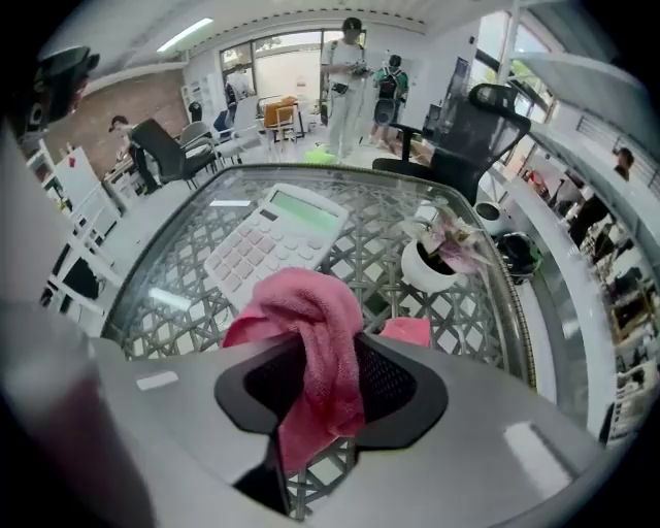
Where in the image can you see a small potted plant? Don't guess: give missing if it isn't shown.
(446, 253)
Ranking the point at (451, 192) and the point at (206, 226) by distance from the camera, which comes out farther?
the point at (451, 192)
Can the camera see the white calculator right now? Yes or no?
yes
From this vantage point, how far off is the pink cloth at pixel (309, 310)? Answer in mm. Don't guess: give missing if it isn't shown.
~89mm
